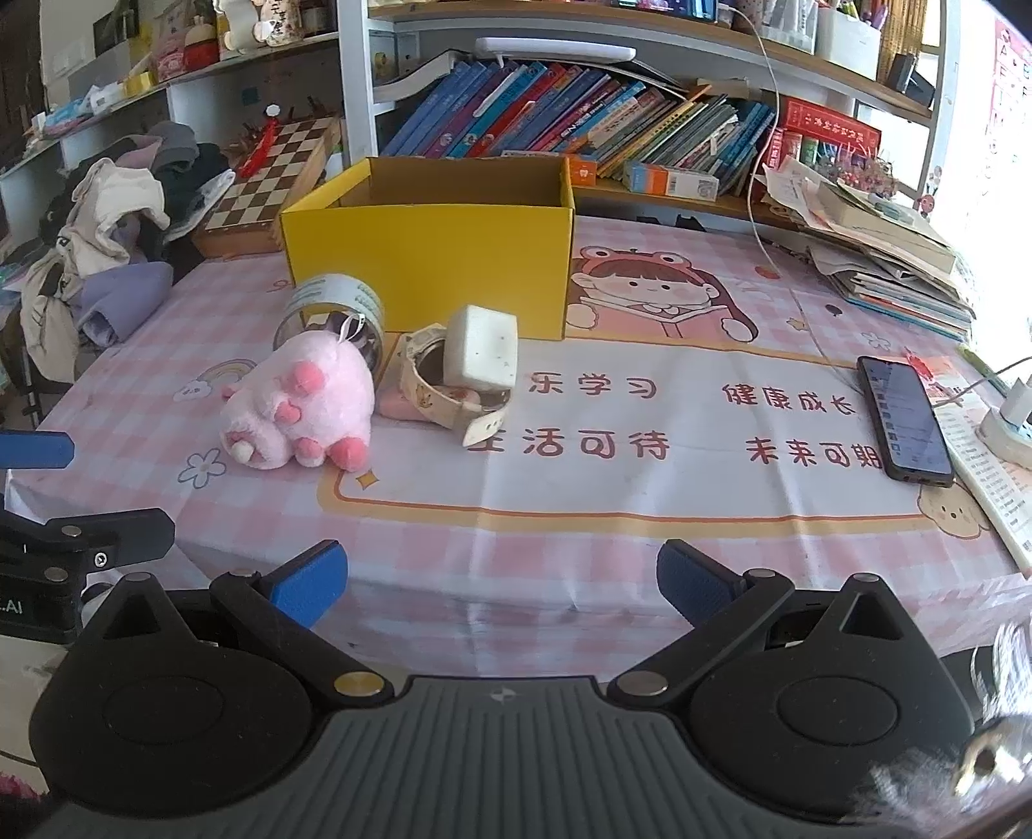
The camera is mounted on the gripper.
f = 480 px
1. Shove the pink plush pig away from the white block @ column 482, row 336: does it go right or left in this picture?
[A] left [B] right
A
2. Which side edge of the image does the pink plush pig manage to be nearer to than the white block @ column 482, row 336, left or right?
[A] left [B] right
A
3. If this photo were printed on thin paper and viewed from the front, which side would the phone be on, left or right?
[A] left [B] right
B
